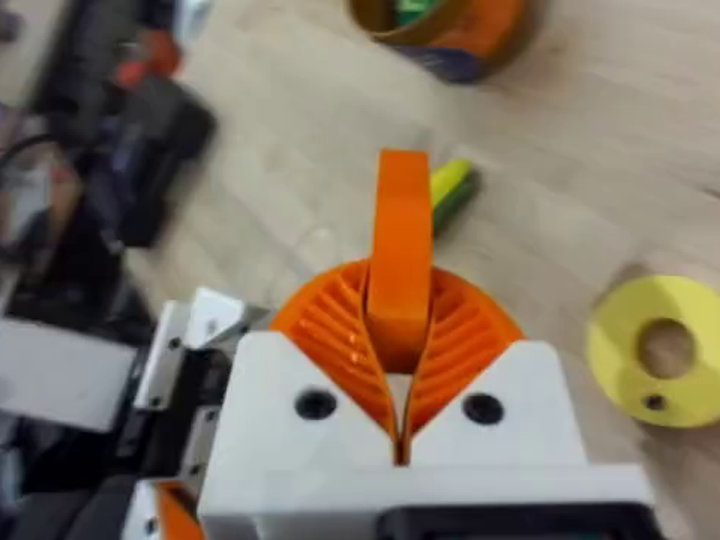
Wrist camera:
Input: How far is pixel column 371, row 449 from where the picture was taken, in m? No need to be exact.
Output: approximately 0.13 m
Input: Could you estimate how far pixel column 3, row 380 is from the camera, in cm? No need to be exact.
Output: approximately 35 cm
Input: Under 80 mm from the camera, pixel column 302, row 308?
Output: no
